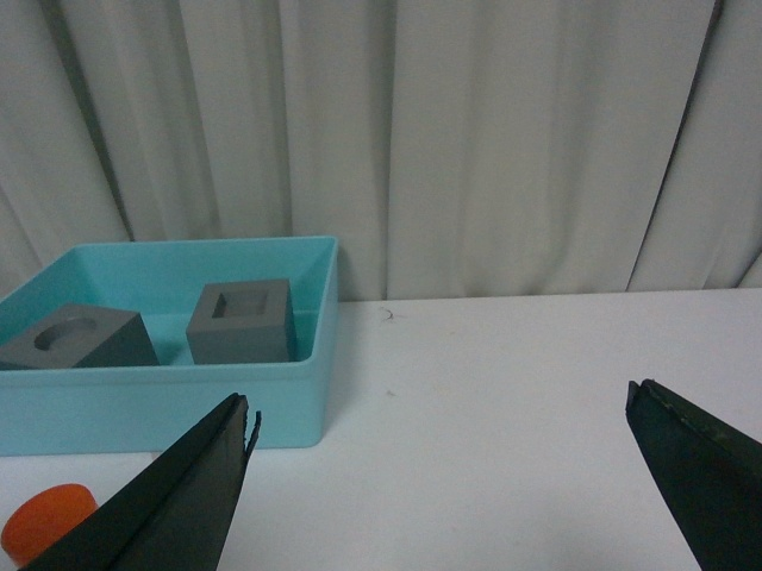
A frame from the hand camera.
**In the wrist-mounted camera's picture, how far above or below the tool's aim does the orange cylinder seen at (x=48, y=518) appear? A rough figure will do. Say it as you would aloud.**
down seven inches

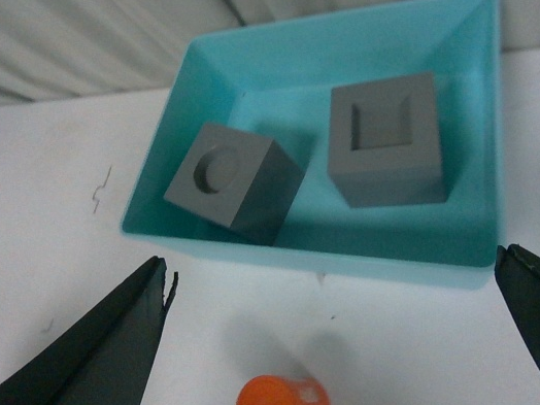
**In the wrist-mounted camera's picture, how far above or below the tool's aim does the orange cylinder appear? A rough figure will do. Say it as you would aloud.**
down eight inches

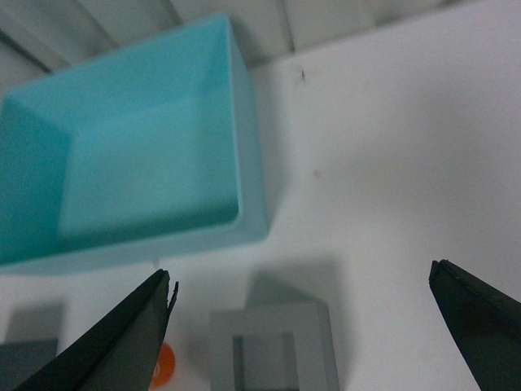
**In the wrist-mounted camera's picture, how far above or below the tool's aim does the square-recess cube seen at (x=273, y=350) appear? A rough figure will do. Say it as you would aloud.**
down six inches

